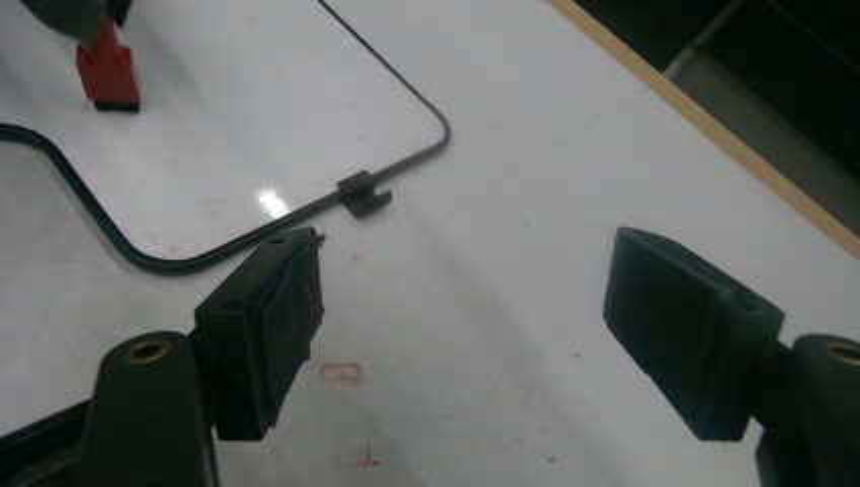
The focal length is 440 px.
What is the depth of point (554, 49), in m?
0.343
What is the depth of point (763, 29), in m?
1.253
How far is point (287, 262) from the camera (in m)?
0.083
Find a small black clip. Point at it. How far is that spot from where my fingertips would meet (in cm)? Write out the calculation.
Where the fingertips would meet: at (464, 269), depth ≈ 11.2 cm
Small black clip: at (362, 201), depth ≈ 18.8 cm
Ahead = object depth - fingertip depth = 18.8 - 11.2 = 7.6 cm
Right of the fingertips ≈ -3.7 cm
Down from the fingertips ≈ -2.4 cm
Total distance = √(ahead² + right² + down²) = √(7.6² + (-3.7)² + (-2.4)²) = 8.8 cm
